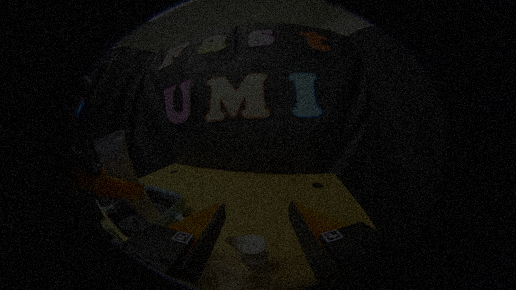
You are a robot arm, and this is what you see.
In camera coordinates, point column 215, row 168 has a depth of 85 centimeters.
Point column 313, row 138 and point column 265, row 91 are 43 centimeters apart.
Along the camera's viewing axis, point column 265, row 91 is 70 centimeters out.
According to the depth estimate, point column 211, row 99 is 73 centimeters from the camera.
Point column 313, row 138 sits 73 centimeters from the camera.
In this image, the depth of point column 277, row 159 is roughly 79 centimeters.
